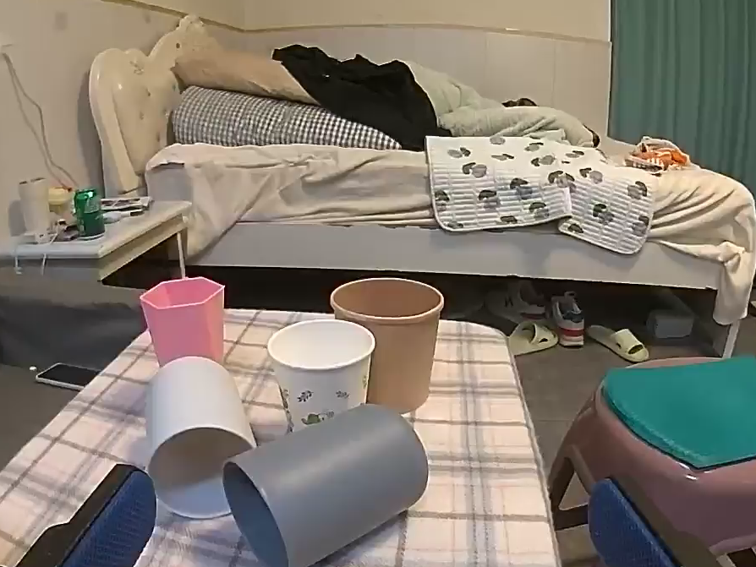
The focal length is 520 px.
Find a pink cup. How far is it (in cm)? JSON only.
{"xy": [187, 318], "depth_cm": 38.1}
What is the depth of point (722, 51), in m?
2.372
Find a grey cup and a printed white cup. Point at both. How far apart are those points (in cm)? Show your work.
Grey cup: pixel (329, 485), depth: about 25.3 cm
Printed white cup: pixel (322, 369), depth: about 32.1 cm
Gap across the image: about 5.4 cm
Depth gap = 32.1 - 25.3 = 6.8 cm
Straight-line distance = sqrt(gap across the image^2 + depth gap^2) = sqrt(5.4^2 + 6.8^2) = 8.7 cm
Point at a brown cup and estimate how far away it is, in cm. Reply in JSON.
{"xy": [390, 340], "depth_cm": 38.3}
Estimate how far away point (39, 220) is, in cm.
111.6
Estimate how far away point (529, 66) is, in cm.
258.8
